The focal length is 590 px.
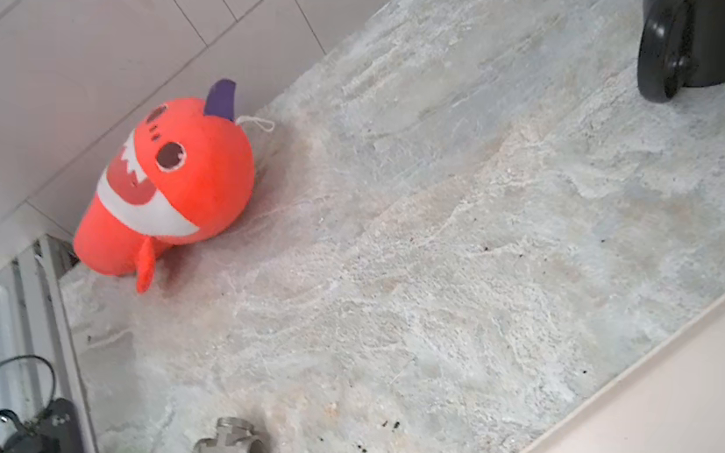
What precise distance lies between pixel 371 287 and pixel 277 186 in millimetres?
154

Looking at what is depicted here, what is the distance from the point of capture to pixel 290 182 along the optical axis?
0.539 m

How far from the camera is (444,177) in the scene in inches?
18.23

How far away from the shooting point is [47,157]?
2.039ft

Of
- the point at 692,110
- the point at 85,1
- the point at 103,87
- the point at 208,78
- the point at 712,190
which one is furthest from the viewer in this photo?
the point at 208,78

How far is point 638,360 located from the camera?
31.1 cm

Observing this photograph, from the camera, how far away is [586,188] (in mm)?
403

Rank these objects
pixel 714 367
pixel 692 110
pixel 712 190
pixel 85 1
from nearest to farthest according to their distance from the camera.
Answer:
pixel 714 367 → pixel 712 190 → pixel 692 110 → pixel 85 1

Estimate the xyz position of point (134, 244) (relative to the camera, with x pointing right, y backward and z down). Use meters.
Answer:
(-0.188, -0.503, 0.019)

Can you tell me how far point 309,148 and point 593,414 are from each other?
337mm

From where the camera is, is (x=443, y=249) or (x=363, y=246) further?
(x=363, y=246)

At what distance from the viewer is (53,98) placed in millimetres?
599

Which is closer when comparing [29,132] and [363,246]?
[363,246]

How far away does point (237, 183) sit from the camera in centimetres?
49.6

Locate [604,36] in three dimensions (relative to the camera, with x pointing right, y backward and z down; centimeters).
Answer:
(18.5, -47.3, -13.0)

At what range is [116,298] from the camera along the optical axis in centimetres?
55.6

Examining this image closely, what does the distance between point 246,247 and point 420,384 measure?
0.212 meters

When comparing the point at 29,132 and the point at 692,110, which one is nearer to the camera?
the point at 692,110

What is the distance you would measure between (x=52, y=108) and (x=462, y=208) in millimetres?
410

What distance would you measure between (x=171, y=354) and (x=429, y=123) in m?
0.276

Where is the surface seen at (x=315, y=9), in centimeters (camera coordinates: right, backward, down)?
(-4.7, -66.2, -20.1)

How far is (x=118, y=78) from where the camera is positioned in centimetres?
61.4

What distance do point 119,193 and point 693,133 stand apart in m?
0.421
